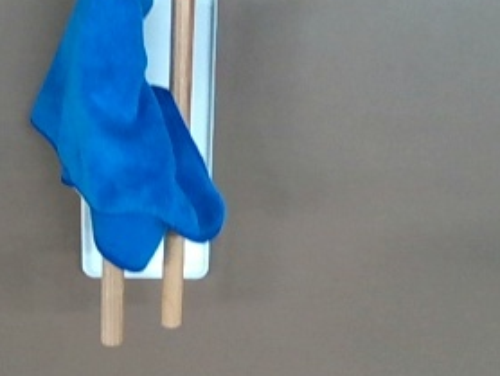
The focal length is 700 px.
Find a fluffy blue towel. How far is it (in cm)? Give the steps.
Position in the image: (116, 132)
Edges: (74, 8), (157, 247)
Size in pixels = √((157 − 74)² + (247 − 8)²) = 253 px
Physical size ≈ 16.1 cm
Depth = focal length × physical size / size in pixels = 700 × 16.1 / 253 = 44.5 cm
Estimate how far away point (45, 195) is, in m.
0.580
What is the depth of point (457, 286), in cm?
60.4
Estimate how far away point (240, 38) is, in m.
0.553
